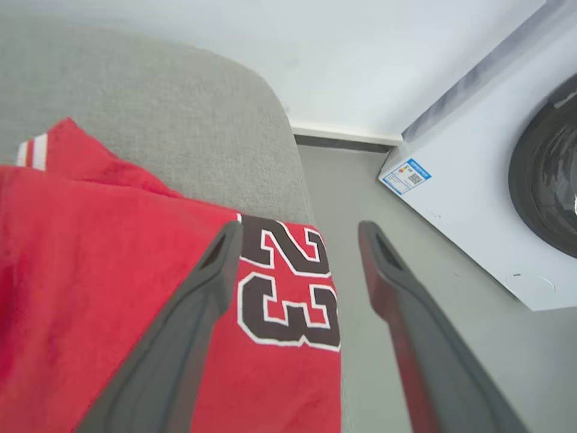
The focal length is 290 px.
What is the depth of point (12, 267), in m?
0.125
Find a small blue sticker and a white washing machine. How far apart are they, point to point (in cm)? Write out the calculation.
Small blue sticker: at (407, 175), depth ≈ 71.4 cm
White washing machine: at (466, 211), depth ≈ 71.6 cm
Difference across the image ≈ 17.2 cm
Depth difference = 71.6 − 71.4 = 0.2 cm
Total distance = √(difference across the image² + depth difference²) = √(17.2² + 0.2²) = 17.2 cm
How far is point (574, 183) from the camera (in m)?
0.531
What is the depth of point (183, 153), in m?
0.226
